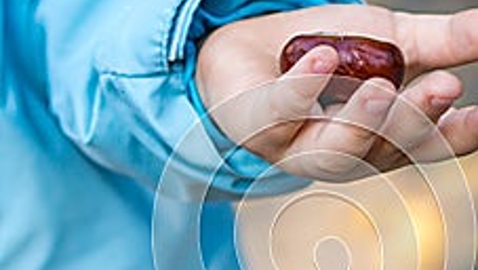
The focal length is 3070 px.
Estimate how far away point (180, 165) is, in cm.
88.8
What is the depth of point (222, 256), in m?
0.985
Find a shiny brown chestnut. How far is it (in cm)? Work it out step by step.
Position in the image: (350, 62)
Endpoints: (281, 53), (405, 66)
Size in the image = √((405 − 281)² + (66 − 53)²) = 125 px
Actual size ≈ 3.3 cm
Depth = focal length × actual size ÷ size in the image = 3070 × 3.3 ÷ 125 = 81.0 cm
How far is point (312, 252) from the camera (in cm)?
86.1
